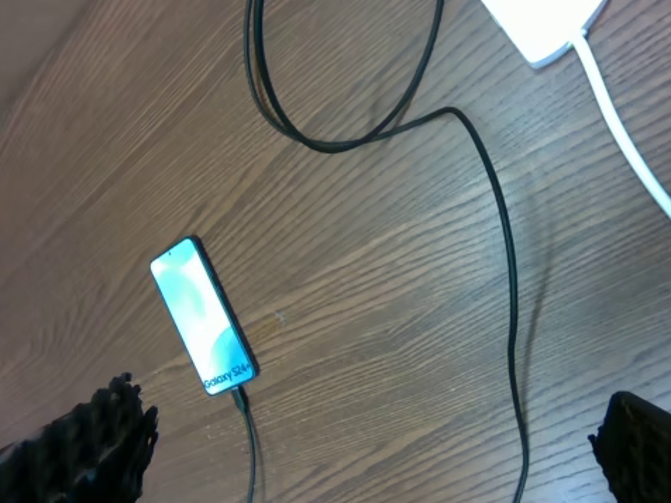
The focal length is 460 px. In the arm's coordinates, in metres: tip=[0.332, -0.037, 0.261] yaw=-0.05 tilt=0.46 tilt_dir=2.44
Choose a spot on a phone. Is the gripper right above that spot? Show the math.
Phone: pixel (182, 271)
Where the gripper would land: (517, 243)
Error right in the picture ≈ -0.330 m
Error up in the picture ≈ -0.049 m
Picture right, in the arm's axes = (cos(yaw), sin(yaw)) = (cos(-0.05), sin(-0.05)) = (0.999, -0.050)
Picture up, in the arm's axes = (-sin(yaw), cos(yaw)) = (0.050, 0.999)
Move = error right · picture right + error up · picture up = -0.330 · (0.999, -0.050) + (-0.049) · (0.050, 0.999) = (-0.332, -0.032) m
Goal = tip + move = (0.332, -0.037) + (-0.332, -0.032) = (0.000, -0.069) m
Distance to move = √((-0.332)² + (-0.032)²) = 0.334 m
Lined up (within 0.02 m)? 0.334 ≥ 0.02, so no
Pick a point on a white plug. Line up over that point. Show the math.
White plug: pixel (543, 21)
Where the gripper would land: (517, 243)
Error right in the picture ≈ 0.012 m
Error up in the picture ≈ 0.149 m
Picture right, in the arm's axes = (cos(yaw), sin(yaw)) = (cos(-0.05), sin(-0.05)) = (0.999, -0.050)
Picture up, in the arm's axes = (-sin(yaw), cos(yaw)) = (0.050, 0.999)
Move = error right · picture right + error up · picture up = 0.012 · (0.999, -0.050) + 0.149 · (0.050, 0.999) = (0.019, 0.148) m
Goal = tip + move = (0.332, -0.037) + (0.019, 0.148) = (0.351, 0.111) m
Distance to move = √(0.019² + 0.148²) = 0.149 m
Lined up before the move (within 0.02 m)? 0.149 ≥ 0.02, so no
